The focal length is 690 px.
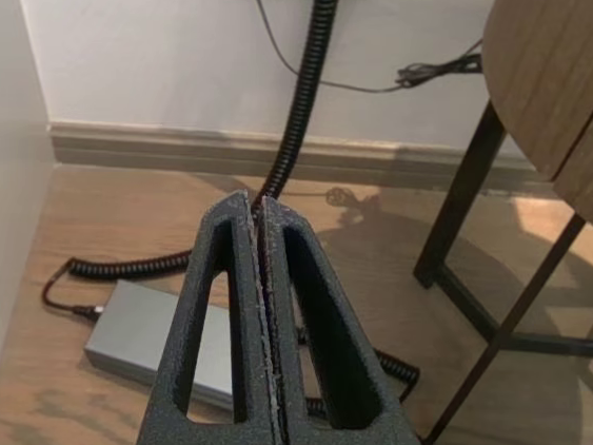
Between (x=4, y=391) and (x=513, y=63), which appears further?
(x=4, y=391)

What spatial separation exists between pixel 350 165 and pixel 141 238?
30.7cm

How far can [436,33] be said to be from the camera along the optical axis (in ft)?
2.681

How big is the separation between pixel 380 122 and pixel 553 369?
369 millimetres

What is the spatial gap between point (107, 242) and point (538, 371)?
0.561m

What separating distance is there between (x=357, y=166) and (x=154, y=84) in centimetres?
30.2

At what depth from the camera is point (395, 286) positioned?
0.896m

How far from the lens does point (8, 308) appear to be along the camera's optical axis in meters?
0.806

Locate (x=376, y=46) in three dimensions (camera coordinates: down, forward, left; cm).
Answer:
(-20.6, 83.0, -9.0)

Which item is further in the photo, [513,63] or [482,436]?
[482,436]

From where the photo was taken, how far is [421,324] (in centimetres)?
86.6

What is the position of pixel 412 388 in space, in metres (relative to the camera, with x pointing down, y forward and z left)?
(0.191, 0.810, -0.130)

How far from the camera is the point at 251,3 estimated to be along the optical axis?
2.565 ft

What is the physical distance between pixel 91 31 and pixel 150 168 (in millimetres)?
236

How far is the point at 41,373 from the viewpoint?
2.542 feet

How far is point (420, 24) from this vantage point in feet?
2.646

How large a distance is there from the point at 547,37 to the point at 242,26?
0.444 meters

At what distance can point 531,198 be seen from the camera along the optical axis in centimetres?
101.2

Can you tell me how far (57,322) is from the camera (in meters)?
0.818

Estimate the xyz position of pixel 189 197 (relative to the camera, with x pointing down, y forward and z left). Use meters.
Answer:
(-0.035, 0.961, 0.154)
